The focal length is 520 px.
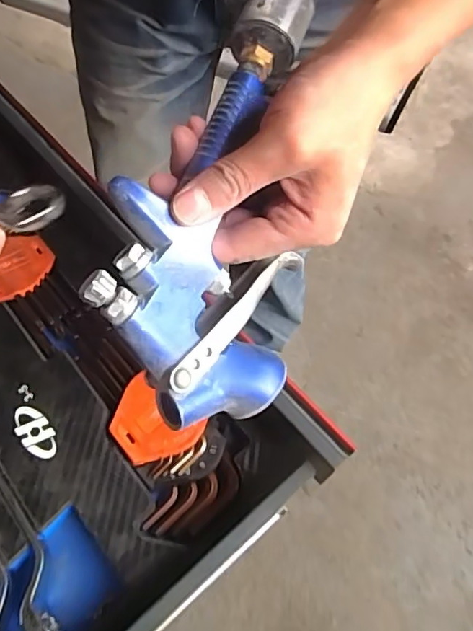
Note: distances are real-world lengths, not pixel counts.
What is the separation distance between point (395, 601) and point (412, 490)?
0.619 ft

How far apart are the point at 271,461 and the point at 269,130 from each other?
7.82 inches

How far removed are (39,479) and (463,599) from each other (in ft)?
2.92

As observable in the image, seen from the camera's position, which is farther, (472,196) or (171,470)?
(472,196)

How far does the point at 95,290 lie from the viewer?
208 mm

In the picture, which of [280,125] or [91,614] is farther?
[91,614]

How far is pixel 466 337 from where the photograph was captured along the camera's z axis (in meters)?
1.22

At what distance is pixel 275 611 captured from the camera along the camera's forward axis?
0.92m

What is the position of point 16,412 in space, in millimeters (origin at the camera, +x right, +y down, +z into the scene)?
(-145, 62, 333)

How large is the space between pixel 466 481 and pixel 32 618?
964 mm

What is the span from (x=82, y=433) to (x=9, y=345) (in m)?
0.09

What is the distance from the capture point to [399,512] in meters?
1.01

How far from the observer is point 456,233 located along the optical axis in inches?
51.95

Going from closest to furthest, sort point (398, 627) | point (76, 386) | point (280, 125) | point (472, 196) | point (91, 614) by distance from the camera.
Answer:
point (280, 125), point (91, 614), point (76, 386), point (398, 627), point (472, 196)

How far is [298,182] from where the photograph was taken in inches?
9.18

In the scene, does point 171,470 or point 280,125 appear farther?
point 171,470

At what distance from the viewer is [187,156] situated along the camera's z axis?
24.5cm

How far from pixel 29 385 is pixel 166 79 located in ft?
1.17

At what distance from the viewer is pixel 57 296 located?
38.3cm

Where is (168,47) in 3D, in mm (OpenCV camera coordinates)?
(-69, -269, 490)

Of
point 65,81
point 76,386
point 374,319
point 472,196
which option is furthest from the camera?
point 65,81

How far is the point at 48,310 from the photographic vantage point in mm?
375

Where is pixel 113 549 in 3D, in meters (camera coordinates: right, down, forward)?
(-0.072, 0.131, 0.302)
